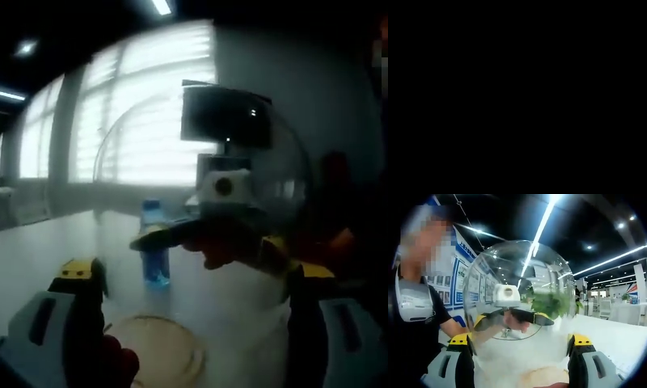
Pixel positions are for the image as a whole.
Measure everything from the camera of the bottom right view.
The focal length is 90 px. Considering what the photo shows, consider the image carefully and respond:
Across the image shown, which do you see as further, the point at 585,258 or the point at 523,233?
the point at 585,258

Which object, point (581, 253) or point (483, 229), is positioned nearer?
point (483, 229)

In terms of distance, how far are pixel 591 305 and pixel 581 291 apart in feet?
3.101

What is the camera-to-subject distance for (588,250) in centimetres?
209.4

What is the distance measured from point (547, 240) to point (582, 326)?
270.1 centimetres

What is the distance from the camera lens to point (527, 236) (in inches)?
86.93

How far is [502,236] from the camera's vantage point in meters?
2.252

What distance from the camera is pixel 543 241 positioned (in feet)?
7.834

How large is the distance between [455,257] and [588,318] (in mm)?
2691

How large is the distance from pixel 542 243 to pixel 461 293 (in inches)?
116.24

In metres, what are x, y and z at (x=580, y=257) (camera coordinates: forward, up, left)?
(2.633, 1.457, -2.432)

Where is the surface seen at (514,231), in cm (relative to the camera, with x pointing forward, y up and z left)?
(203.9, 181.5, 19.1)

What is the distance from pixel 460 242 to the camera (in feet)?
4.916

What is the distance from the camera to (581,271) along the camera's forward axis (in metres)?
3.607

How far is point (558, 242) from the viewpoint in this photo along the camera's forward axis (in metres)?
2.289

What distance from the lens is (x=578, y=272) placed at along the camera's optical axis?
376.5 cm

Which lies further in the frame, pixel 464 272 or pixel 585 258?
pixel 585 258
